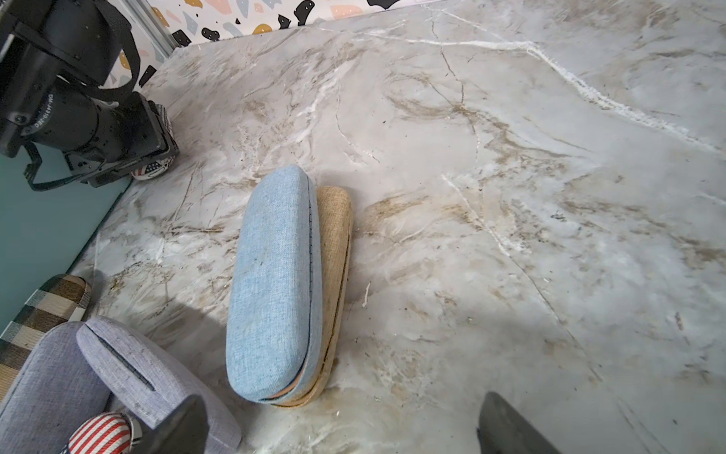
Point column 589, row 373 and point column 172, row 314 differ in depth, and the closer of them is point column 589, row 373.
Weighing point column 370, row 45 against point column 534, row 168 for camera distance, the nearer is point column 534, row 168.
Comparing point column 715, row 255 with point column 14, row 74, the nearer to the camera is point column 715, row 255.
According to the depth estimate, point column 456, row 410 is 185 millimetres from the camera.
